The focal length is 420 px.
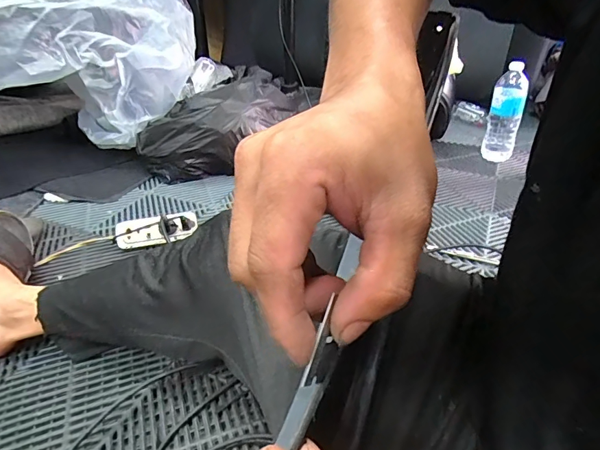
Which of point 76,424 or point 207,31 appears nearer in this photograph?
point 76,424

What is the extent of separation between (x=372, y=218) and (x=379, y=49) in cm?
9.9

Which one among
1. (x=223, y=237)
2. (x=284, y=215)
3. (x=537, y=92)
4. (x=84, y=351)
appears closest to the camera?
(x=284, y=215)

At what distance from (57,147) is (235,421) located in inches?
38.36

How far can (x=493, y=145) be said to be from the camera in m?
1.122

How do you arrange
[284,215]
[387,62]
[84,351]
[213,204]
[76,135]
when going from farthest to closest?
[76,135], [213,204], [84,351], [387,62], [284,215]

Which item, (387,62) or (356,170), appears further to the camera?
(387,62)

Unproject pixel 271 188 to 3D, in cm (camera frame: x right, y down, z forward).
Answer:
(-1.0, -1.3, 15.2)

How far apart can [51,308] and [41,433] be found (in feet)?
0.520

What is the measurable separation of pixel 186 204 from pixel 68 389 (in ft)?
1.638

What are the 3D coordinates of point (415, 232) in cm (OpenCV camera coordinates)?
(4.6, 0.3, 16.8)

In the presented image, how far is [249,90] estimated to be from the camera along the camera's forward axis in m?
1.039

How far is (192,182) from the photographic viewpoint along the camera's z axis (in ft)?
3.537

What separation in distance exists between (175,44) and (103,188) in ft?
1.327

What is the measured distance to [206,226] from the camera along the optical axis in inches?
21.11

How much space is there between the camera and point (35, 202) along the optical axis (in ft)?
3.246

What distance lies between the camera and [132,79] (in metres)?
0.989

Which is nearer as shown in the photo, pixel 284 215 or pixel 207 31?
pixel 284 215

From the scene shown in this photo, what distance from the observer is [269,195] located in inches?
6.01

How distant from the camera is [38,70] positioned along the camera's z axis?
96.1cm

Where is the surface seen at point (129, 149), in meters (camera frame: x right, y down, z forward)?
(-0.474, -0.209, 1.174)

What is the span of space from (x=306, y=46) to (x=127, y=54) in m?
0.712

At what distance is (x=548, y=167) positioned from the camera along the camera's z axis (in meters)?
0.249
